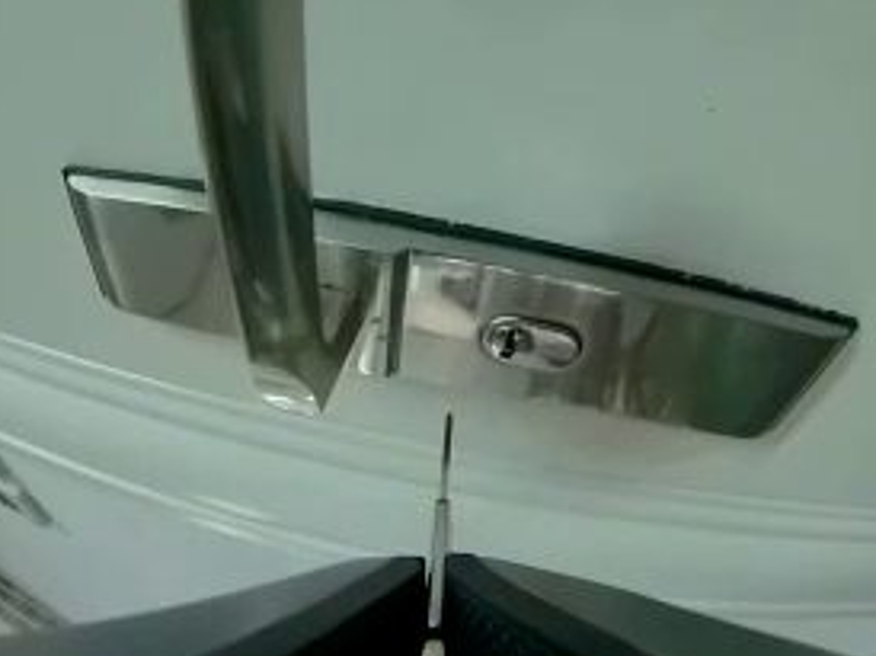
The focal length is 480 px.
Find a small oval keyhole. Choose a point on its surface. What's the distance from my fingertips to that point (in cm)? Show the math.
Where the fingertips would meet: pixel (410, 559), depth ≈ 10.7 cm
Small oval keyhole: pixel (529, 347), depth ≈ 17.8 cm
Forward = object depth − fingertip depth = 17.8 − 10.7 = 7.1 cm
Right of the fingertips ≈ 4.0 cm
Down from the fingertips ≈ -4.7 cm
Distance = √(forward² + right² + down²) = √(7.1² + 4.0² + (-4.7)²) = 9.4 cm
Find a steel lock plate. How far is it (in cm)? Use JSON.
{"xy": [730, 366], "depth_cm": 16.7}
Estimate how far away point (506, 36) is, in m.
0.127
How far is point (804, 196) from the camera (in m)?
0.133
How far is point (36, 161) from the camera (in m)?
0.180
